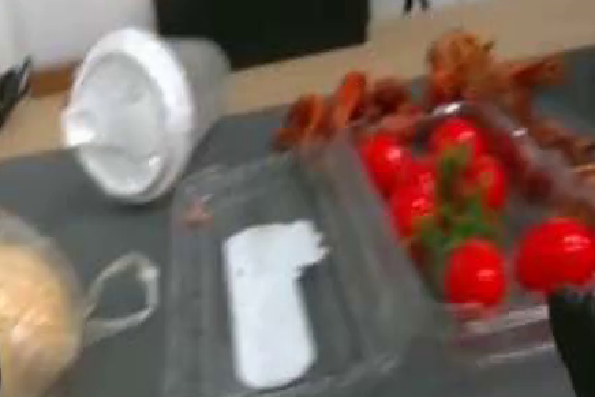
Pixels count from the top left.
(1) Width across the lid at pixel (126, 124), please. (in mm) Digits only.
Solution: 85
